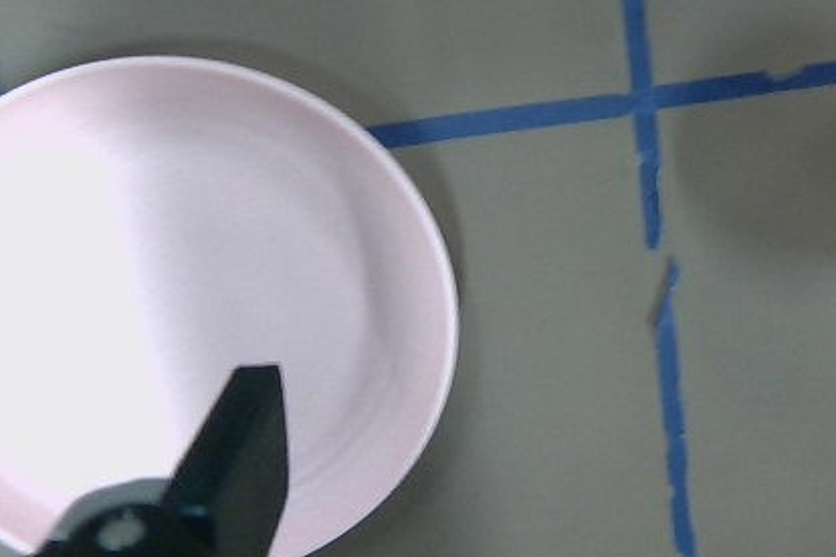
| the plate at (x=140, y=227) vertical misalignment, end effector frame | down 2 cm |
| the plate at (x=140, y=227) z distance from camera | 34 cm |
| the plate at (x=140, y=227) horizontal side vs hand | left |
